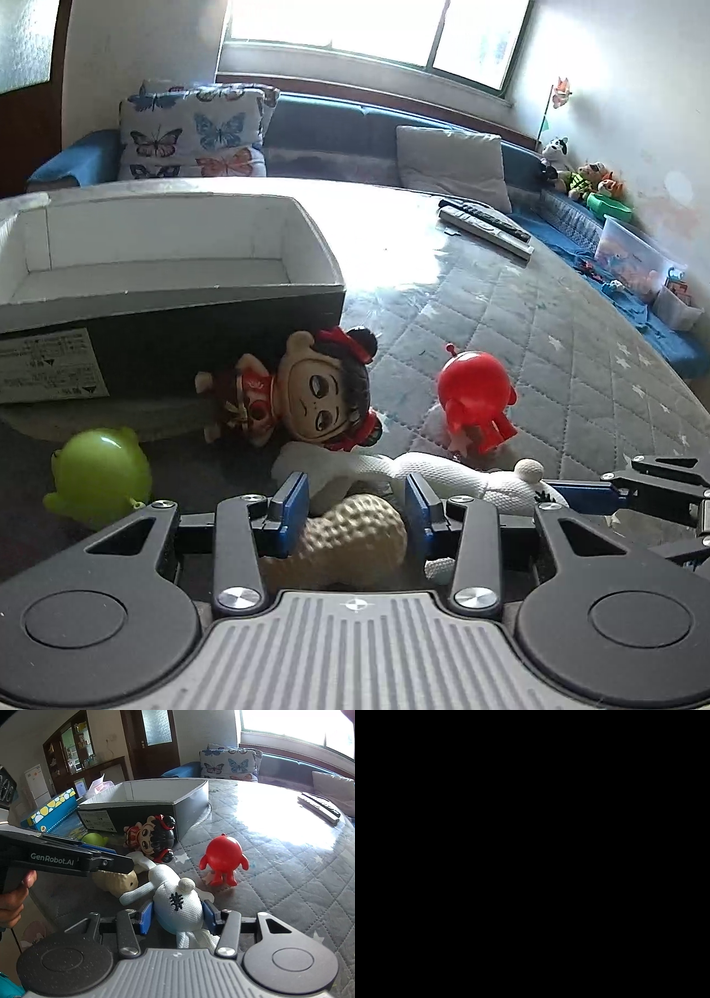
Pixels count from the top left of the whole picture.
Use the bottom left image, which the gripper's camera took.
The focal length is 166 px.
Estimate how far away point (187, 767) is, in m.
1.479
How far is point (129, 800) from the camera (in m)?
0.495
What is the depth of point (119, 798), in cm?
46.7
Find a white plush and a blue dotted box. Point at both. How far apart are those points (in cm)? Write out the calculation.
White plush: pixel (178, 905), depth ≈ 11.9 cm
Blue dotted box: pixel (53, 809), depth ≈ 44.7 cm
Difference across the image ≈ 49.7 cm
Depth difference = 44.7 − 11.9 = 32.8 cm
Total distance = √(difference across the image² + depth difference²) = √(49.7² + 32.8²) = 59.5 cm
